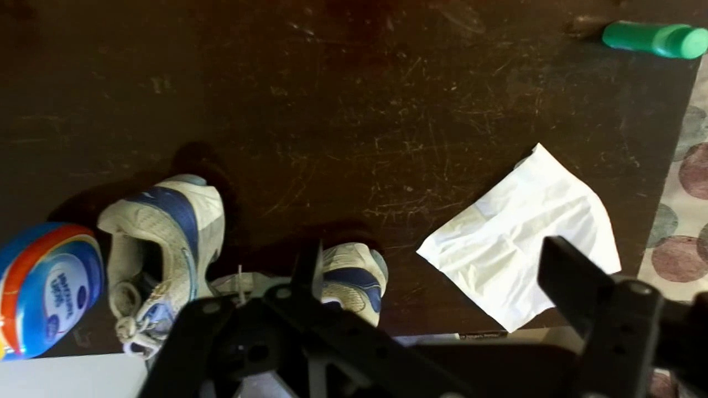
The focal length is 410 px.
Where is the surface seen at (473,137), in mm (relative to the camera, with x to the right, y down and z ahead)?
(128, -70, 445)

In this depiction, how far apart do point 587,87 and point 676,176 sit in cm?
83.7

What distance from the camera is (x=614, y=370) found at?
77 millimetres

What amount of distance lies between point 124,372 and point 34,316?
277mm

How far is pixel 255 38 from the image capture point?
1.302 ft

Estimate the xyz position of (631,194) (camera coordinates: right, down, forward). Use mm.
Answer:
(326, -8, 481)

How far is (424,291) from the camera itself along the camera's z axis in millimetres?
537

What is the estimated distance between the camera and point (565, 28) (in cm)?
39.8

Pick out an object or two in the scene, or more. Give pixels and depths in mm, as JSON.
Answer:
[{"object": "napkin-side shoe", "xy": [354, 276], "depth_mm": 451}, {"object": "bottle-side shoe", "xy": [193, 215], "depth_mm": 418}]

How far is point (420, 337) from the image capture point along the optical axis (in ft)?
1.895

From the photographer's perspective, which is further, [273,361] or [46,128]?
[46,128]

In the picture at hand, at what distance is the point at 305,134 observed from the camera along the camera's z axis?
1.443 feet

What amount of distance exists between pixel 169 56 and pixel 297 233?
0.235m

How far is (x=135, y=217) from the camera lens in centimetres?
36.3

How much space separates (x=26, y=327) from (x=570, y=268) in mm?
461

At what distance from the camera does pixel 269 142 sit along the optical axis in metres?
0.444

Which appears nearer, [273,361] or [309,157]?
[273,361]

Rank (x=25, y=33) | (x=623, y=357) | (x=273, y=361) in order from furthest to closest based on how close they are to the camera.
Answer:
(x=25, y=33)
(x=273, y=361)
(x=623, y=357)
